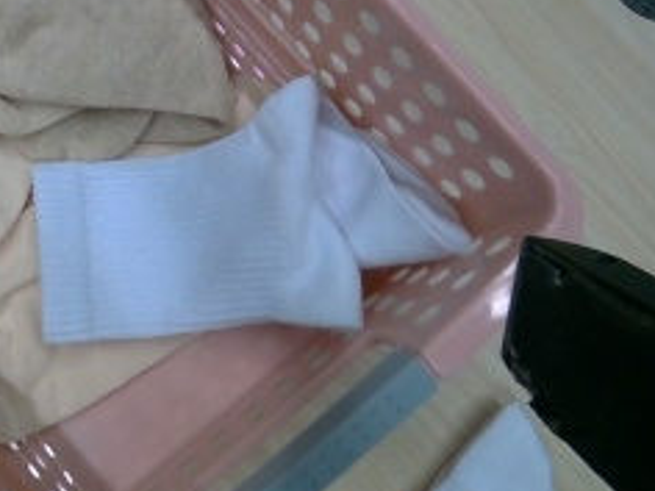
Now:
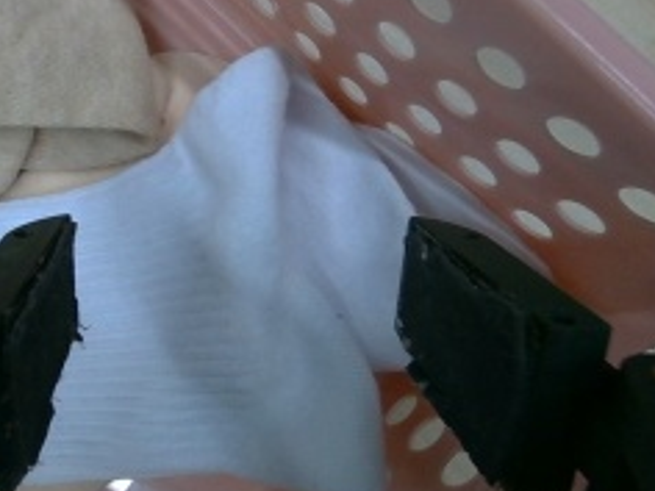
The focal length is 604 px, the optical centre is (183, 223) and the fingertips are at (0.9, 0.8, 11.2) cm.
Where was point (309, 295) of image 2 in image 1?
[323, 217]
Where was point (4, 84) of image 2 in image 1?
[144, 83]
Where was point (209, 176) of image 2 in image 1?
[272, 147]
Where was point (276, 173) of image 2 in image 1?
[311, 148]
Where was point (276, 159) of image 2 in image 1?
[311, 140]
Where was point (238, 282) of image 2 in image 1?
[284, 209]
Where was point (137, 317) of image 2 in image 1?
[215, 230]
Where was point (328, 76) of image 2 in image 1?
[340, 97]
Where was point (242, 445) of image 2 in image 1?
[280, 299]
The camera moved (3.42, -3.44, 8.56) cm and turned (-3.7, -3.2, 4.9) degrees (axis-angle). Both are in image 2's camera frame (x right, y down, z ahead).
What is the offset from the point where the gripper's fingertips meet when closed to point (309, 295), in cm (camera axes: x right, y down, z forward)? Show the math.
Match in image 1: (323, 217)
Lens distortion: small
Without the rotation = (323, 217) rotated by (3.7, 3.2, -4.9) degrees = (357, 164)
Disparity in y = 164 - 295 = -131 px
Pixels from centre = 164 - 223 = -59 px
Depth = (focal length * move down - pixels from centre * move ahead) / disparity = (604 * (-3.44) - (-59) * 8.56) / (-131) = (-2077.76 - (-505.04)) / (-131) = -1572.72 / (-131) = 12.0 cm
Right of the camera = (x - centre x) * depth / focal length = (309 - 183) * 12.0 / 604 = 2.5 cm
Down from the camera = (y - centre y) * depth / focal length = (295 - 223) * 12.0 / 604 = 1.4 cm
From the fingertips = (right, down, depth) - fingertips = (2.5, 1.4, 12.0) - (0.9, 0.8, 11.2) = (1.6, 0.6, 0.8) cm
Would the fingertips close on that exact spot? maybe
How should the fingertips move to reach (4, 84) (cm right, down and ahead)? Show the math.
Match in image 1: (144, 83)
Lens distortion: small
Without the rotation = (144, 83) rotated by (3.7, 3.2, -4.9) degrees = (164, 44)
Disparity in x = 164 - 4 = 160 px
Pixels from centre = 164 - 183 = -19 px
Depth = (focal length * move right - pixels from centre * move ahead) / disparity = (604 * 3.42 - (-19) * 8.56) / 160 = (2065.68 - (-162.64)) / 160 = 2228.32 / 160 = 13.9 cm
Right of the camera = (x - centre x) * depth / focal length = (4 - 183) * 13.9 / 604 = -4.1 cm
Down from the camera = (y - centre y) * depth / focal length = (84 - 223) * 13.9 / 604 = -3.2 cm
From the fingertips = (right, down, depth) - fingertips = (-4.1, -3.2, 13.9) - (0.9, 0.8, 11.2) = (-5.0, -4.0, 2.7) cm
Would the fingertips close on that exact spot? no
